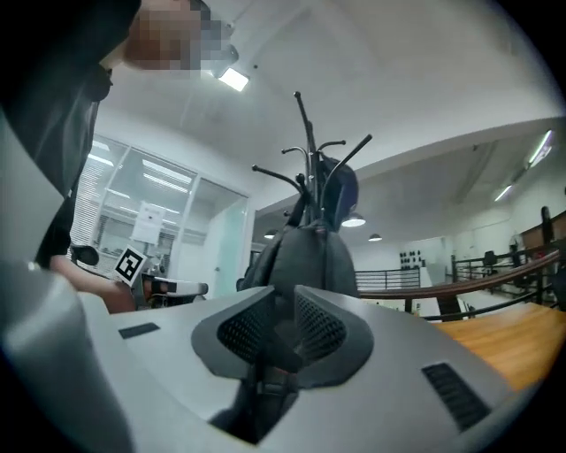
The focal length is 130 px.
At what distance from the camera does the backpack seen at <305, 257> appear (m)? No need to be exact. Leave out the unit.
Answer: 0.18
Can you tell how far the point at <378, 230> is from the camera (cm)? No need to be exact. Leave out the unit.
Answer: 479
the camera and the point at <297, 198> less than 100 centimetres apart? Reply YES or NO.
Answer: NO
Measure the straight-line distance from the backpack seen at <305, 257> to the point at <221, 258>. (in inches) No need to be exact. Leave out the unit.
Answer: 99
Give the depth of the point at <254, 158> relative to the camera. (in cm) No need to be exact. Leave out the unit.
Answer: 242
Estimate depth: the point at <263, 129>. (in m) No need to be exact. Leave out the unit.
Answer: 2.01
